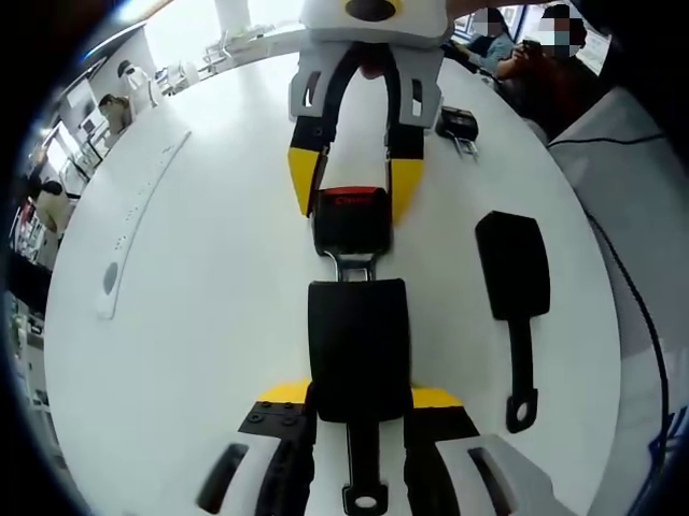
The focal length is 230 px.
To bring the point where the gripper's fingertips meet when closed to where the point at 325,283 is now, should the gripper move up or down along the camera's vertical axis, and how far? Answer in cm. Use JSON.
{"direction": "up", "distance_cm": 5.4}

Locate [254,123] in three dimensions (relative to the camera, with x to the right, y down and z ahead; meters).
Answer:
(-0.124, -0.183, 0.210)

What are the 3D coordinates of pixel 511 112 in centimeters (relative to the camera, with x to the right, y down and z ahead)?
(27.7, -29.2, 25.9)

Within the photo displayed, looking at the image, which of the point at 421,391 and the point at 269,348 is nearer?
the point at 421,391

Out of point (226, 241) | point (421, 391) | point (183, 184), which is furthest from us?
point (183, 184)

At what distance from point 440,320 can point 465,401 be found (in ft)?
0.18

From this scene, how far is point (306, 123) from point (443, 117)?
0.518 ft

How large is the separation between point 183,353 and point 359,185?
18.1 centimetres

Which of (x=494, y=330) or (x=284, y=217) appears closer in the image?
(x=494, y=330)

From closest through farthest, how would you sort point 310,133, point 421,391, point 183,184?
point 421,391 → point 310,133 → point 183,184

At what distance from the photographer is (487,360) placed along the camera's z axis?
124mm

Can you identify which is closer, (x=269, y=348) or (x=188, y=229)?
(x=269, y=348)

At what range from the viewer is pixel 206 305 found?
5.15 inches

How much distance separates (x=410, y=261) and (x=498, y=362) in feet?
0.30

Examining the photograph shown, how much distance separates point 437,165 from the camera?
0.599ft

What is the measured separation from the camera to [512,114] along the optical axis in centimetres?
25.5

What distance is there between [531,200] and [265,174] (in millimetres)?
260

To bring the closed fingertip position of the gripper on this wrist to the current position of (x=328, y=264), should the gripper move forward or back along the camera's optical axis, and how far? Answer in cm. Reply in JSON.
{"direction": "forward", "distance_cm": 2.9}

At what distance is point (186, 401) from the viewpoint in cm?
10.5

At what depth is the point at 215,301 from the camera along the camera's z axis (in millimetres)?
132

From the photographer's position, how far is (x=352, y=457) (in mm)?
91

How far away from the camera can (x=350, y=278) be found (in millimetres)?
140

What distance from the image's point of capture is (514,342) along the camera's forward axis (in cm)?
12.4

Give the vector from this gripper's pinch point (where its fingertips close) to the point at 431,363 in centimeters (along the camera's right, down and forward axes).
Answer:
(4.1, -0.5, 0.8)

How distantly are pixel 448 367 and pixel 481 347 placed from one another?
27 millimetres

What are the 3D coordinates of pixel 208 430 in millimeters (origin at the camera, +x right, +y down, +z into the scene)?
(-97, 102, 99)

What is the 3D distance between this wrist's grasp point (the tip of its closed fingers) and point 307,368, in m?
0.03
